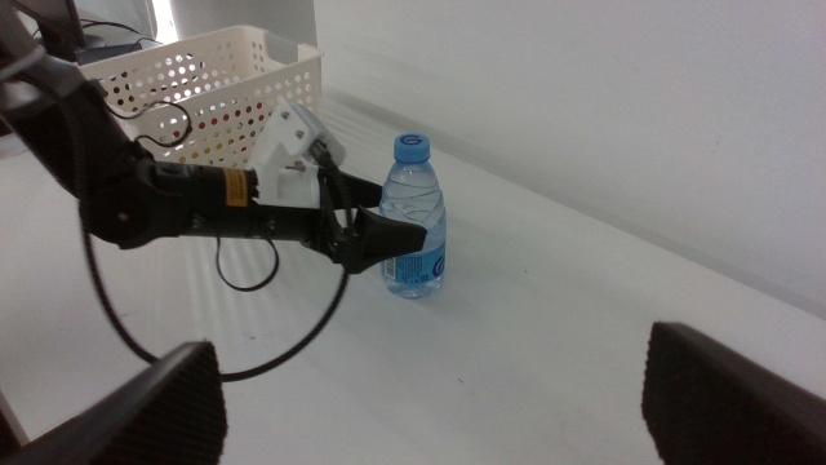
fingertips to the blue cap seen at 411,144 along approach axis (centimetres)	41
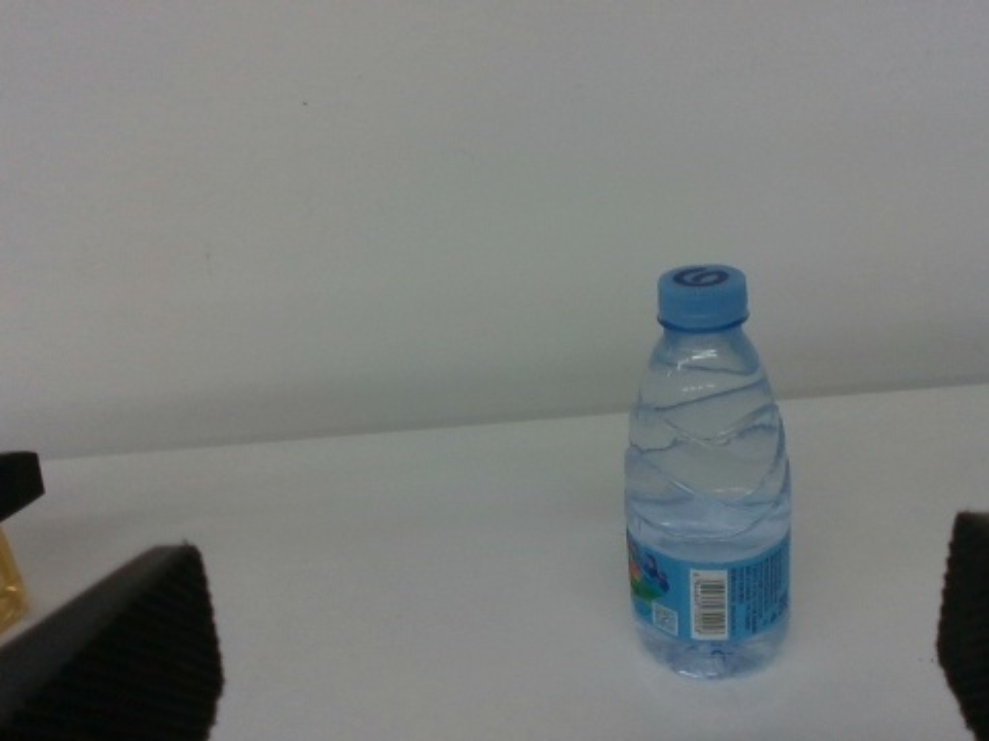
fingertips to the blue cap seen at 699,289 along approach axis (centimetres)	20
